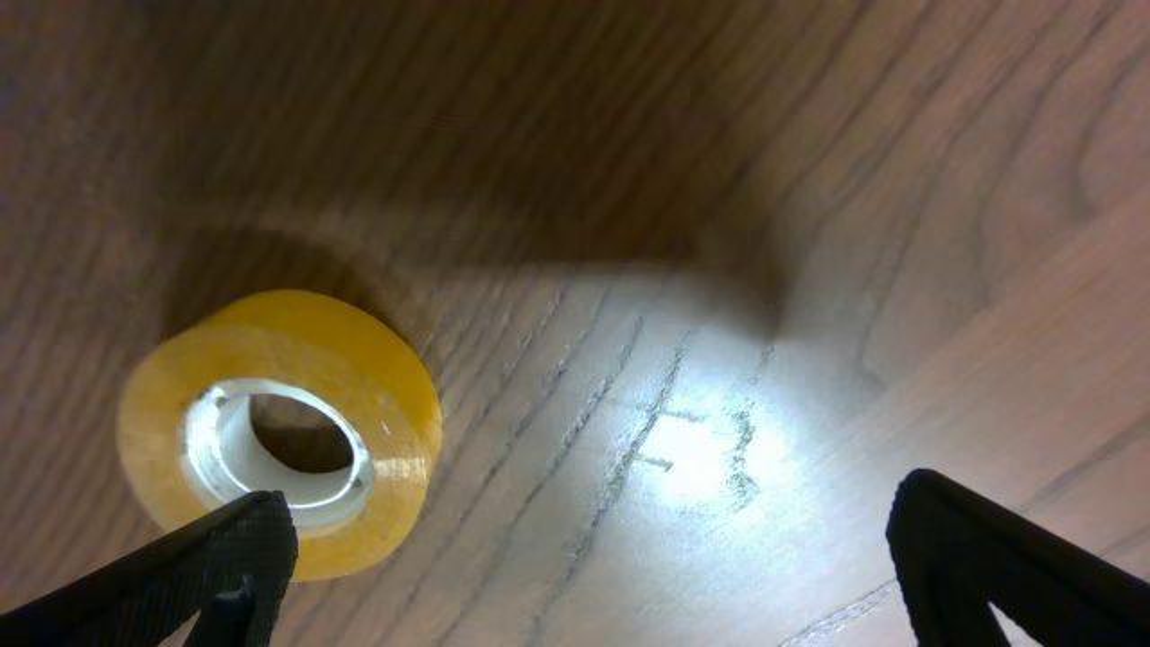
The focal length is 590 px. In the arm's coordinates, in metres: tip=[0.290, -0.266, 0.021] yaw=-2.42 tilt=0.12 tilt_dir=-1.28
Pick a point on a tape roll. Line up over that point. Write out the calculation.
Tape roll: at (290, 344)
Going straight down, the gripper lands at: (562, 436)
Error right in the image ≈ -0.046 m
Error up in the image ≈ 0.028 m
Image right, in the arm's axes = (cos(yaw), sin(yaw)) = (cos(-2.42), sin(-2.42)) = (-0.751, -0.661)
Image up, in the arm's axes = (-sin(yaw), cos(yaw)) = (0.661, -0.751)
Move = error right × image right + error up × image up = -0.046 × (-0.751, -0.661) + 0.028 × (0.661, -0.751) = (0.053, 0.009) m
New position = tip + move = (0.290, -0.266) + (0.053, 0.009) = (0.343, -0.257) m
Distance to move = √(0.053² + 0.009²) = 0.054 m
Already lined up (within 0.02 m)? 0.054 ≥ 0.02, so no
